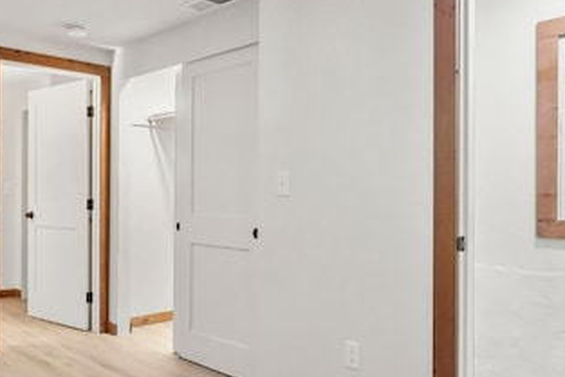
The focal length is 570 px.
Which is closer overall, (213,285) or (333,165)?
(333,165)

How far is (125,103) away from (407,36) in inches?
102

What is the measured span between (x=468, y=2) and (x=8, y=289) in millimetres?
5413

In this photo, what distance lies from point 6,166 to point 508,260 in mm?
5054

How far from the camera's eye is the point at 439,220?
2407 millimetres

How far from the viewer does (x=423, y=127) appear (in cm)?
248

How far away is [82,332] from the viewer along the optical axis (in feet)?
14.5

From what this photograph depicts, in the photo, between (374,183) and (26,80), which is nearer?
(374,183)

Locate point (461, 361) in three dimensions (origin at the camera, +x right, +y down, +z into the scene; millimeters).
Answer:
(670, 673, 2349)

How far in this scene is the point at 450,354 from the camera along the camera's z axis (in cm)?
235

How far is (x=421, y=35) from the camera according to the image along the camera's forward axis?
249 cm

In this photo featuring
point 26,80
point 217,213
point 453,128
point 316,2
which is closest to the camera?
point 453,128

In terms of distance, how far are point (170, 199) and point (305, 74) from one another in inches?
91.6

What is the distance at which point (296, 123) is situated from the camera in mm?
2937

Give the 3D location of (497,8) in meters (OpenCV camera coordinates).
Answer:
(1.10, -0.95, 3.36)

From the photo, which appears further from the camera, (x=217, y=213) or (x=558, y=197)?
(x=217, y=213)

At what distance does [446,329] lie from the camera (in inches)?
93.2

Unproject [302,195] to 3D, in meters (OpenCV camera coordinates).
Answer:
(0.08, 0.04, 2.90)

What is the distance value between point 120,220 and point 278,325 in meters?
1.96

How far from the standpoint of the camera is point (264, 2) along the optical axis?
10.3 ft

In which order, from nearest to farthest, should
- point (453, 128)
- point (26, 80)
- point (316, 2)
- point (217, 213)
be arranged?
point (453, 128) → point (316, 2) → point (217, 213) → point (26, 80)

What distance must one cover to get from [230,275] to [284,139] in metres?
1.10

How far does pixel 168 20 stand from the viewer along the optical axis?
12.5 ft
